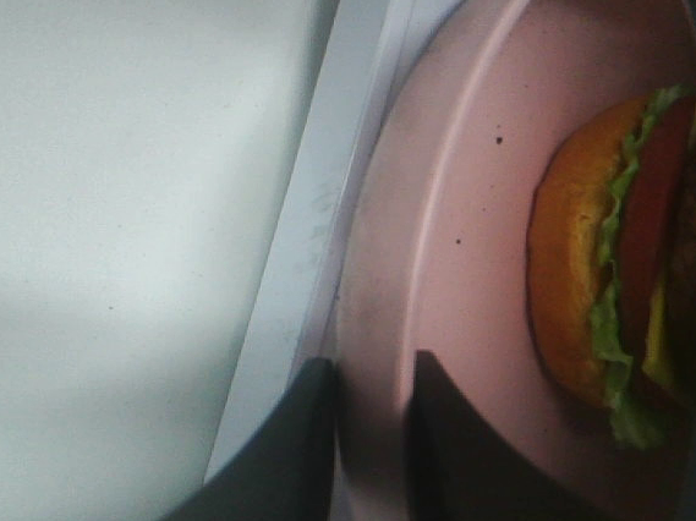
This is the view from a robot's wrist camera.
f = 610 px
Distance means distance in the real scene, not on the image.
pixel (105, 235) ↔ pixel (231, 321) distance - 46 mm
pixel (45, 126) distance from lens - 150 mm
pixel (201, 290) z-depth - 183 mm
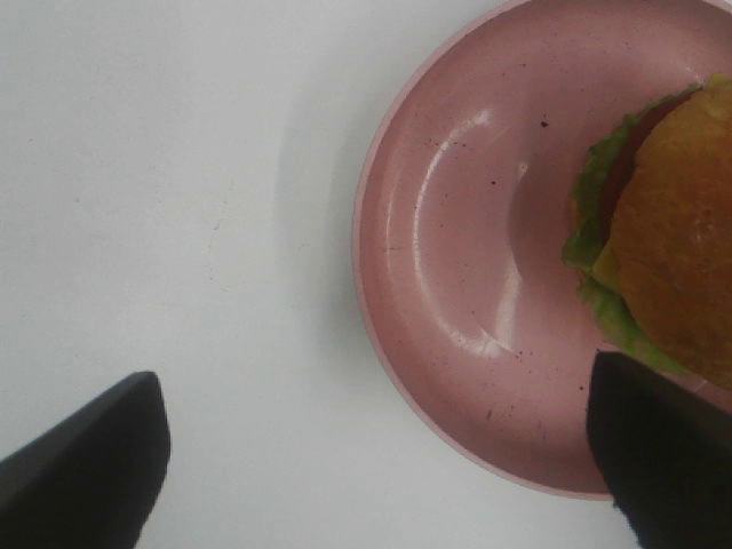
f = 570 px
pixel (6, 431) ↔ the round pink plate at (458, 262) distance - 174 mm
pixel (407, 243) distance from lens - 227 mm
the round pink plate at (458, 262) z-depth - 229 mm
